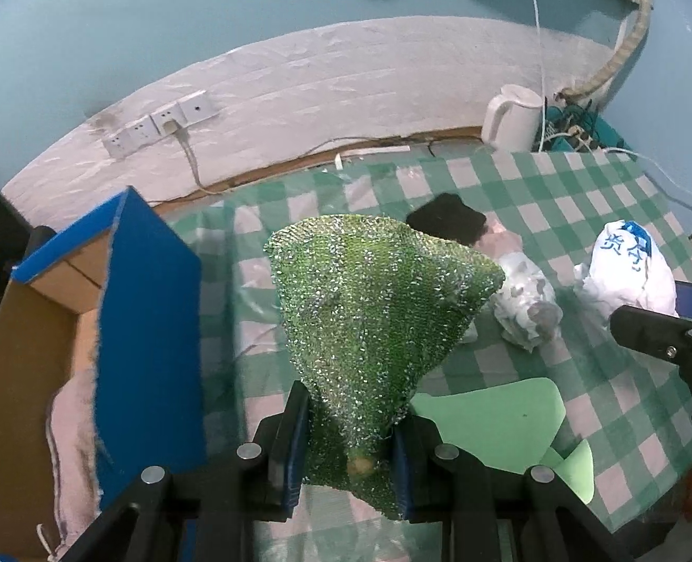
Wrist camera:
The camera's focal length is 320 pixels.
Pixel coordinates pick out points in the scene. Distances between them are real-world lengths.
> Measure the straight-line distance from pixel column 199, row 51 to pixel column 118, row 370.
About 0.749 metres
> Depth estimate for pixel column 118, row 370, please.
About 0.136 metres
> Pixel column 580, row 202 and pixel column 380, row 251: which one is nearer to the camera?
Pixel column 380, row 251
